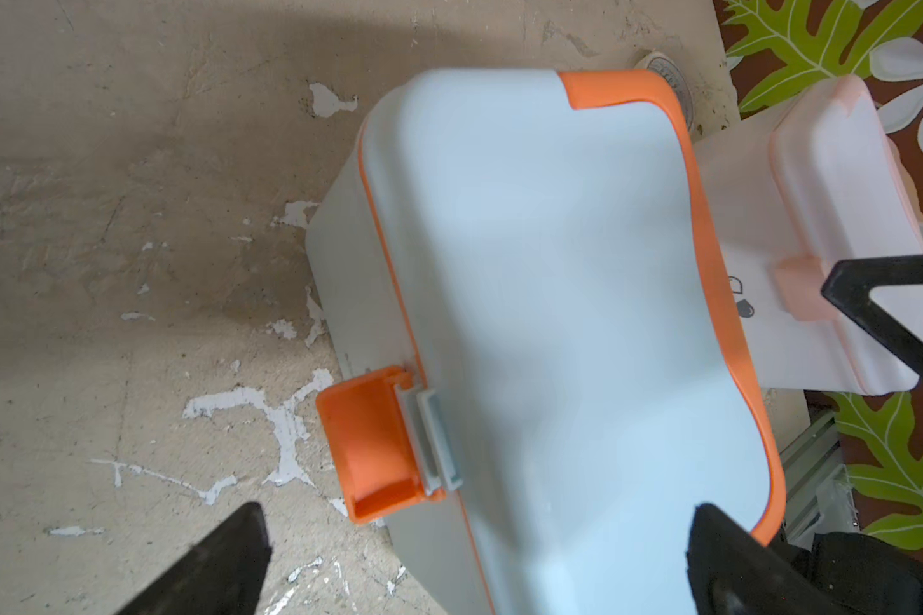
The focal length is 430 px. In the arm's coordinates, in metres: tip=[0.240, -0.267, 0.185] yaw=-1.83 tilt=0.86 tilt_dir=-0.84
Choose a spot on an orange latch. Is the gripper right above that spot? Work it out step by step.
Orange latch: at (360, 405)
Going straight down, the gripper lands at: (382, 482)
Error right in the picture ≈ -0.008 m
Error up in the picture ≈ 0.024 m
Picture right, in the arm's axes = (cos(yaw), sin(yaw)) = (cos(-1.83), sin(-1.83)) = (-0.256, -0.967)
Picture up, in the arm's axes = (-sin(yaw), cos(yaw)) = (0.967, -0.256)
Move = error right · picture right + error up · picture up = -0.008 · (-0.256, -0.967) + 0.024 · (0.967, -0.256) = (0.025, 0.002) m
Goal = tip + move = (0.240, -0.267) + (0.025, 0.002) = (0.265, -0.265) m
Length of the move = √(0.025² + 0.002²) = 0.025 m
Lined up (within 0.02 m)? 0.025 ≥ 0.02, so no
